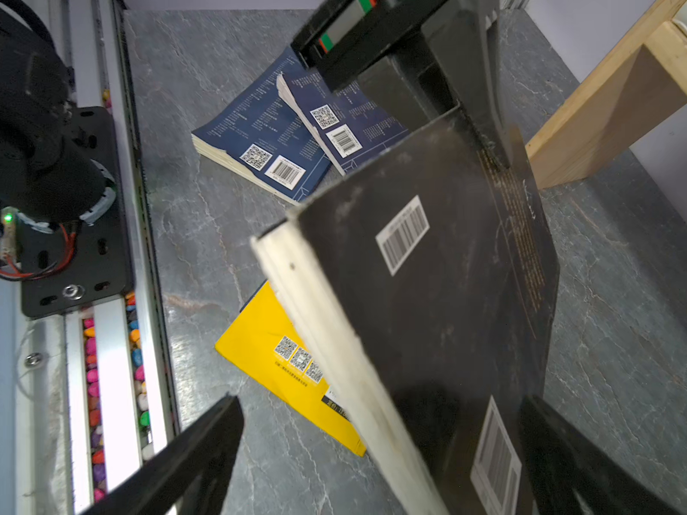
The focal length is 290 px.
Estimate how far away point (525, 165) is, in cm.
20.5
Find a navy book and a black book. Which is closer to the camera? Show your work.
Navy book: pixel (258, 140), depth ≈ 32.5 cm
Black book: pixel (409, 267), depth ≈ 7.9 cm
Depths: 7.9 < 32.5
Closer: black book
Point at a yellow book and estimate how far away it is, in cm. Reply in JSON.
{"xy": [260, 344], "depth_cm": 23.3}
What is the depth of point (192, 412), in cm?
23.1
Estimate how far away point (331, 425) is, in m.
0.229
